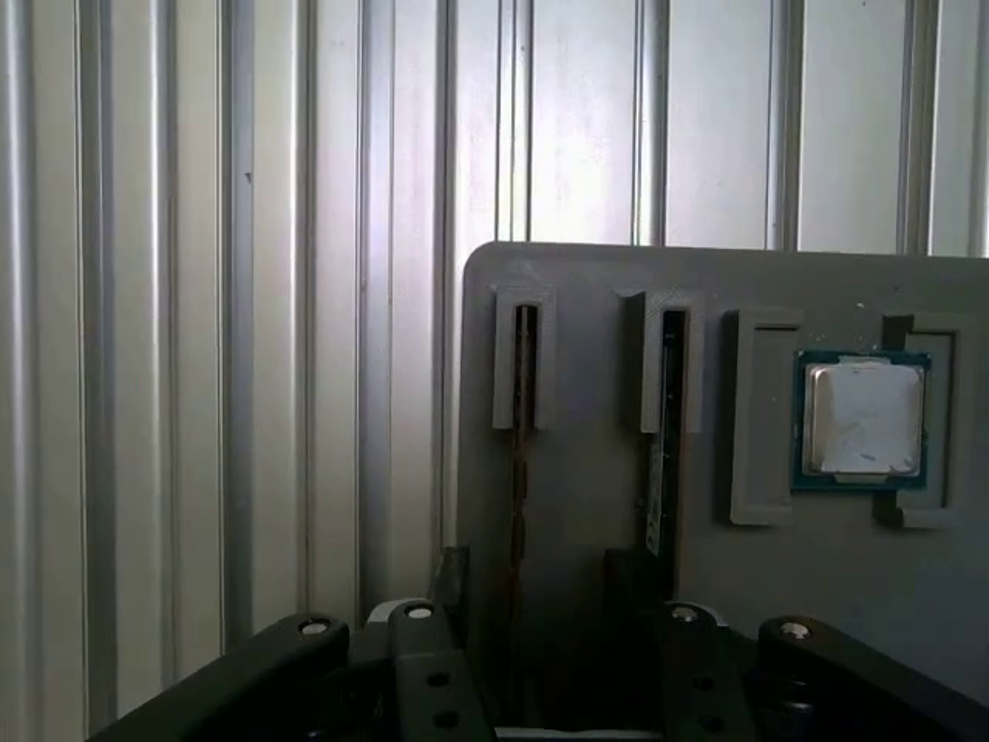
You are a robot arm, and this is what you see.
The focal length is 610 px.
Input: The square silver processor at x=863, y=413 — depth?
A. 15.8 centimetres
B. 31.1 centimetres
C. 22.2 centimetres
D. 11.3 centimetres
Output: A
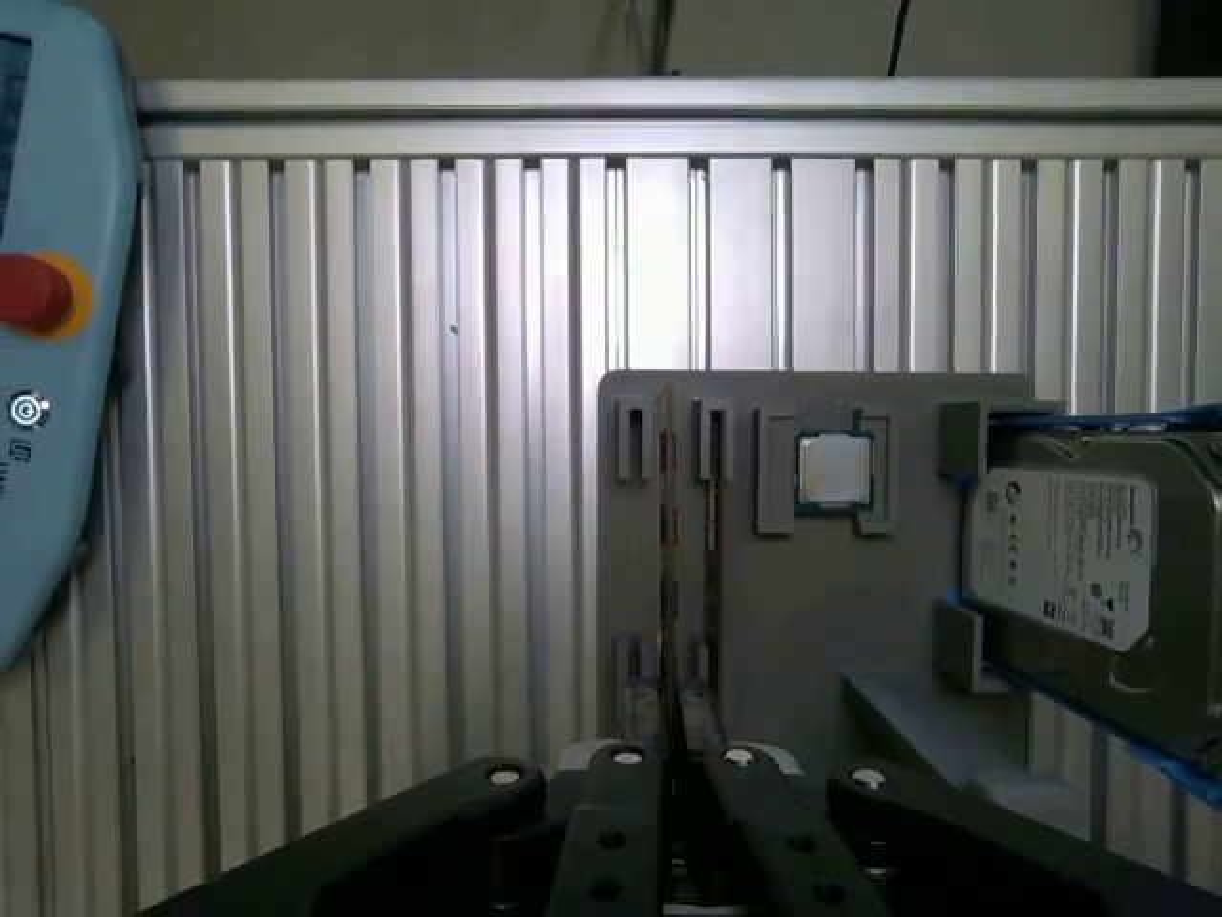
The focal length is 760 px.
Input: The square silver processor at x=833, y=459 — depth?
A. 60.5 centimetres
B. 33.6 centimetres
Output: B
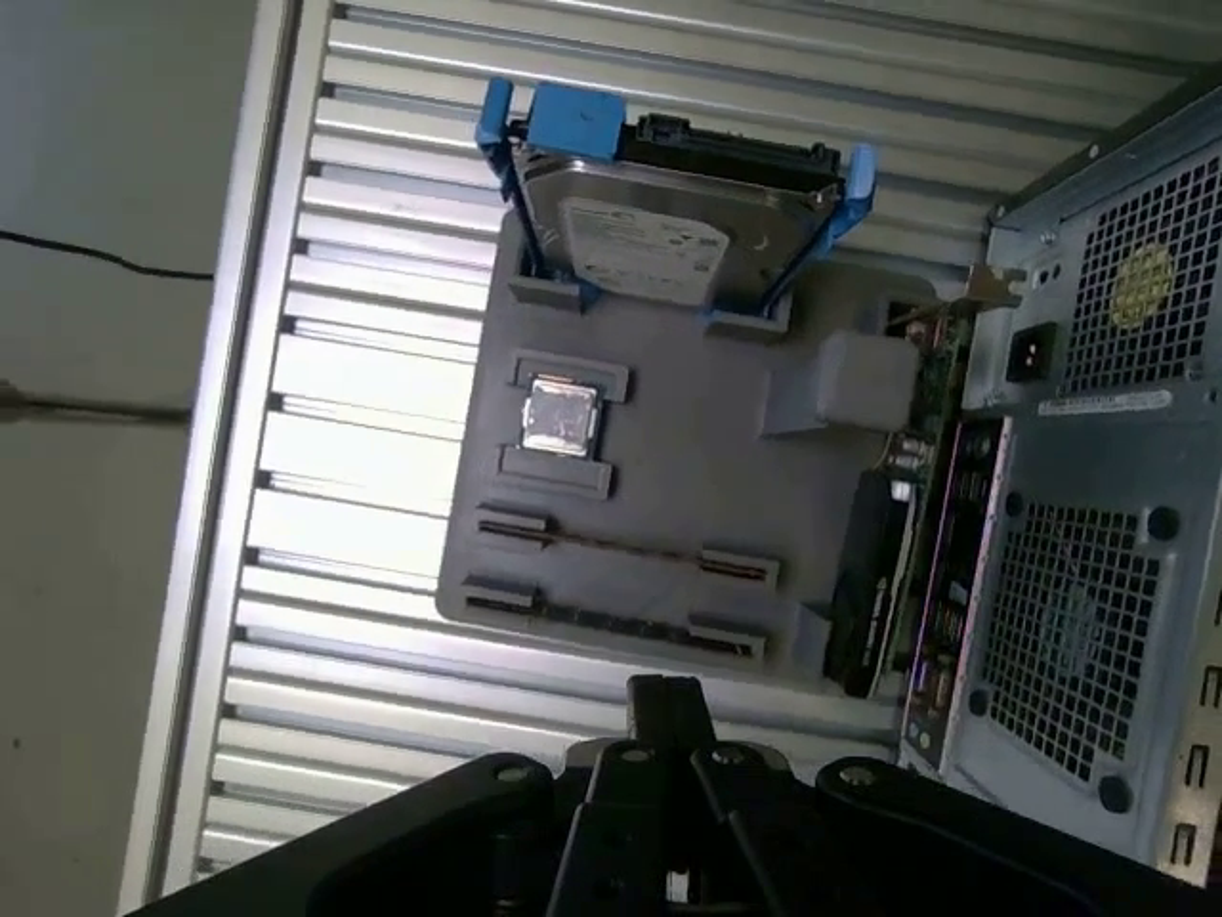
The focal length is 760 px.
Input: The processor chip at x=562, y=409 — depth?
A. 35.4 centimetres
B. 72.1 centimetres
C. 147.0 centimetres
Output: A
